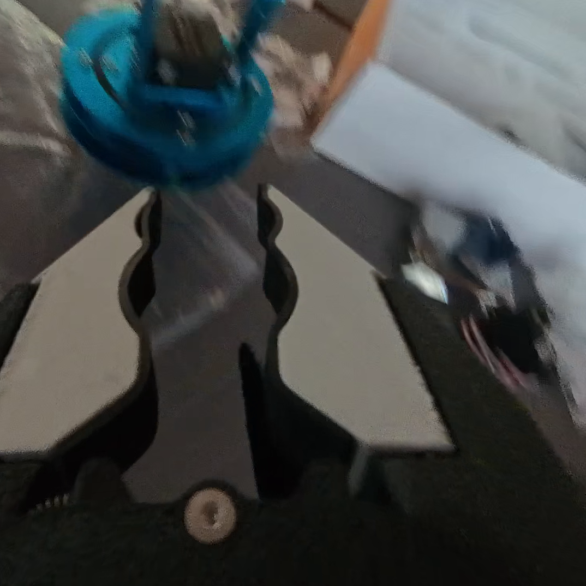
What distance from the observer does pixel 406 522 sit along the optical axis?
5.8 cm

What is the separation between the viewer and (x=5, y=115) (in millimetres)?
244

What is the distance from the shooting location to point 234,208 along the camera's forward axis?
0.986ft

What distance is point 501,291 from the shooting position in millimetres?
350

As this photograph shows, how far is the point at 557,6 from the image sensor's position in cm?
48.4

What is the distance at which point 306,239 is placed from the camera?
0.352ft

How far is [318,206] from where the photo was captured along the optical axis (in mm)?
339

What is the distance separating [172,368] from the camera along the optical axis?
233 millimetres

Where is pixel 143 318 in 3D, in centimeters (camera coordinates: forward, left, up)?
(23.6, 8.5, -1.3)

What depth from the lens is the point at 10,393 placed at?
6.6cm
